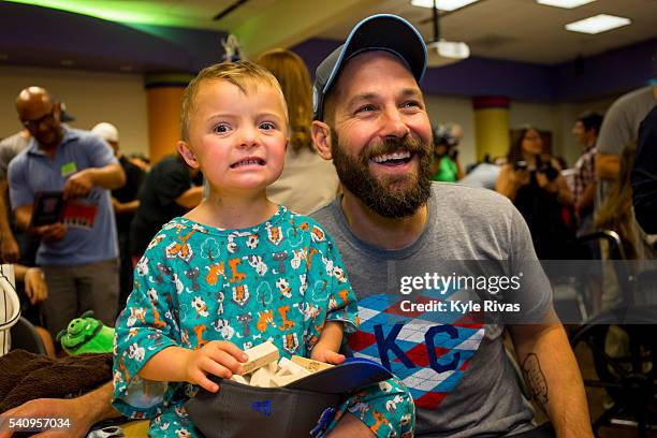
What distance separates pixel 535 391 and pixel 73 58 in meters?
1.02

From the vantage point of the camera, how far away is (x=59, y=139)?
3.61 feet

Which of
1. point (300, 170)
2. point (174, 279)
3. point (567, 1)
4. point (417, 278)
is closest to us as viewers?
point (174, 279)

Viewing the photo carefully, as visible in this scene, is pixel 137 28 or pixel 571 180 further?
pixel 571 180

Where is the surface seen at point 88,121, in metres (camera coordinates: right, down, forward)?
(-0.45, -0.18, 1.17)

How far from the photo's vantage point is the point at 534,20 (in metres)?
1.17

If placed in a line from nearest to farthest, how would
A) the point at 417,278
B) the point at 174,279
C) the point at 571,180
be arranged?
the point at 174,279 → the point at 417,278 → the point at 571,180

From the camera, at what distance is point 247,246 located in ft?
2.59

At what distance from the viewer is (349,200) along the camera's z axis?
3.36 feet

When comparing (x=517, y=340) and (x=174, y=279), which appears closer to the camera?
(x=174, y=279)

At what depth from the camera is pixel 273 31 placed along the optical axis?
127 cm

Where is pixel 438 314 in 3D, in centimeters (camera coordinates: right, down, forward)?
(17, 15, 98)

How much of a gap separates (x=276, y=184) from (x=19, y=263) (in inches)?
26.2

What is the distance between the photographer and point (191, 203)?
1254 millimetres

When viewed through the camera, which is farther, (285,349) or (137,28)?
(137,28)

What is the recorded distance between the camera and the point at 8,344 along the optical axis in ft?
3.63

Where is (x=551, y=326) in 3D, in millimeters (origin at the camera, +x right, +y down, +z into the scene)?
(367, 178, 1022)

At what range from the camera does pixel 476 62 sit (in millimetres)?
1408

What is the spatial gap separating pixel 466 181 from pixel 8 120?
121cm

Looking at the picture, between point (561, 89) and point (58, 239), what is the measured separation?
3.47ft

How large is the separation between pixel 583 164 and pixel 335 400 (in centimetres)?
103

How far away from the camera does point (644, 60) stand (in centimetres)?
121

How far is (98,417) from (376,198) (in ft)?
1.73
